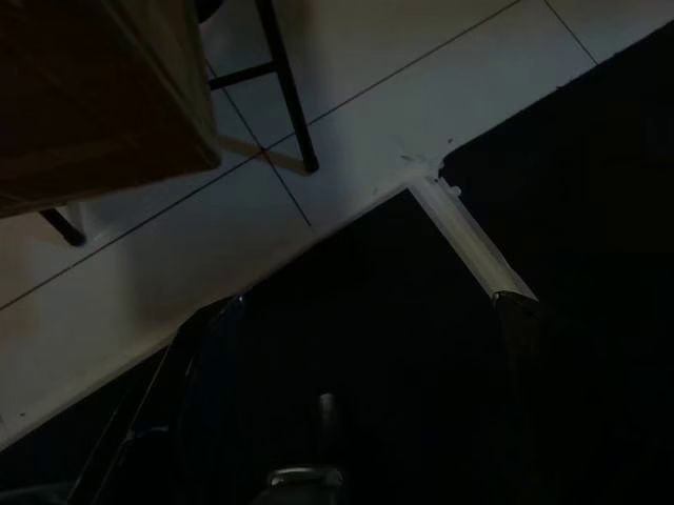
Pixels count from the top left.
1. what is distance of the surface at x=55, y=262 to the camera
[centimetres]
approx. 73.9 centimetres
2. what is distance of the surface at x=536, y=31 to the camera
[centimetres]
approx. 79.8 centimetres
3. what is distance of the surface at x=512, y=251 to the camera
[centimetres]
approx. 71.3 centimetres
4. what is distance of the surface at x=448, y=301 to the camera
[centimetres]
approx. 70.3 centimetres
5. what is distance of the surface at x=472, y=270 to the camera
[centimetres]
approx. 71.0 centimetres
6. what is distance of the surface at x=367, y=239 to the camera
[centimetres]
approx. 73.0 centimetres
